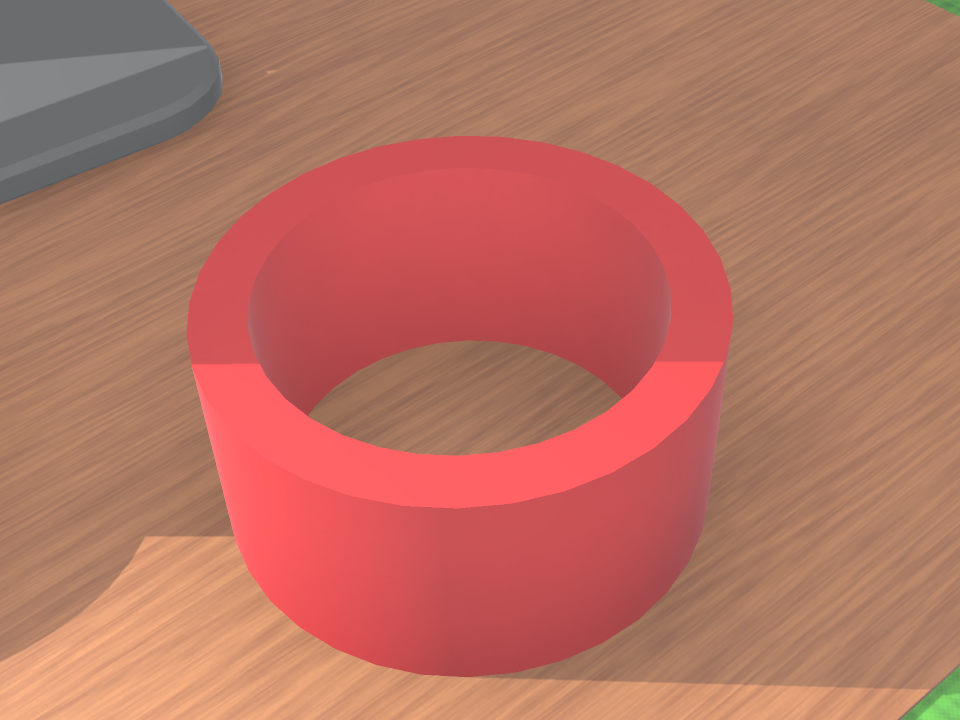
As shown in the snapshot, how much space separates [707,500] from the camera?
0.882 ft

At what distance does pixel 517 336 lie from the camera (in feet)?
1.01

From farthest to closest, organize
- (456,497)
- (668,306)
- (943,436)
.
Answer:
1. (943,436)
2. (668,306)
3. (456,497)

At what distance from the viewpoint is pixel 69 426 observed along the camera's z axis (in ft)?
0.97

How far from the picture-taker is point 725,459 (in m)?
0.28

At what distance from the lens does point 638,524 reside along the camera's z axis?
234 millimetres

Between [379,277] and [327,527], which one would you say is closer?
[327,527]

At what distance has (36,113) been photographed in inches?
14.18

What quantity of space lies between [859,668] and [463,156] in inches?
4.87

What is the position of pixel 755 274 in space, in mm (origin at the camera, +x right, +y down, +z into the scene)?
(64, -20, 323)

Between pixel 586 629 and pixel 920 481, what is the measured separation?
7.9cm

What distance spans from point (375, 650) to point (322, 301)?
0.244 ft

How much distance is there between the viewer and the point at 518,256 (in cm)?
29.0

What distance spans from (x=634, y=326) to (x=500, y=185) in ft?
0.13

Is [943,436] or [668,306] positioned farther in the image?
[943,436]

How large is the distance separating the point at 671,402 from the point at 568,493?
0.03 meters

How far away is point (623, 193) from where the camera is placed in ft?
0.88

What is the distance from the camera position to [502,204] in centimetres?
28.1

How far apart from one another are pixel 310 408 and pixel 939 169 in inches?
6.75

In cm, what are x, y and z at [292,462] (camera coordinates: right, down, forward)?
(-3.0, 1.6, 22.2)

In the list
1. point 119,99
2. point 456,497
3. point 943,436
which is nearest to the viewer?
point 456,497

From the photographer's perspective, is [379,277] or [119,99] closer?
[379,277]

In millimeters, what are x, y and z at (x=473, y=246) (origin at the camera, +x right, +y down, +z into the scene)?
(-1, -24, 290)
